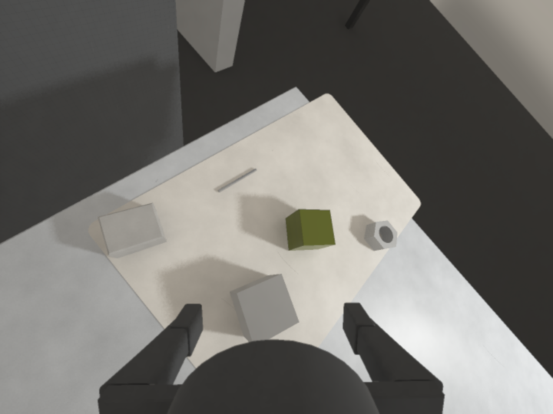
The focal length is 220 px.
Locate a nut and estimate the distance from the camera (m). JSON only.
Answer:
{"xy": [385, 232], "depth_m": 0.329}

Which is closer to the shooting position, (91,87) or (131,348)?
(131,348)

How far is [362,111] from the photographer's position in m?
1.893

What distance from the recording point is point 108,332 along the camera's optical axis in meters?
0.197

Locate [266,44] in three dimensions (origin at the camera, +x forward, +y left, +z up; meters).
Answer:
(1.747, 0.075, 1.274)

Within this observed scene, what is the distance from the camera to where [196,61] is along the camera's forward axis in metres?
1.465

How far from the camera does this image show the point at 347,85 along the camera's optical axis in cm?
193.5

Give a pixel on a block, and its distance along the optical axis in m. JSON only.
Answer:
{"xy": [264, 307], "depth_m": 0.206}

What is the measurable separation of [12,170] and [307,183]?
679 millimetres

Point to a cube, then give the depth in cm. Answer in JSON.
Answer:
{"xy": [309, 229], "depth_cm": 24.9}

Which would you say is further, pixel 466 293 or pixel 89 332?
pixel 466 293

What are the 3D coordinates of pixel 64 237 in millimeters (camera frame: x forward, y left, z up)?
(207, 196, -28)

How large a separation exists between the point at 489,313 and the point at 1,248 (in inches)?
24.48

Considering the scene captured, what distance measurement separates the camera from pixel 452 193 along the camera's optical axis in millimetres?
1973

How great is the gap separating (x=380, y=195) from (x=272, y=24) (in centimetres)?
210.2

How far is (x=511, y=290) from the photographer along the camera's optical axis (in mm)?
1844

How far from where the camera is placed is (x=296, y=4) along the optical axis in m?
2.044

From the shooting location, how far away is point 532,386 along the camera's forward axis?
0.348 metres

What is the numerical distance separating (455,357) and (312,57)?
84.74 inches

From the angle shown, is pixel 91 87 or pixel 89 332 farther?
pixel 91 87
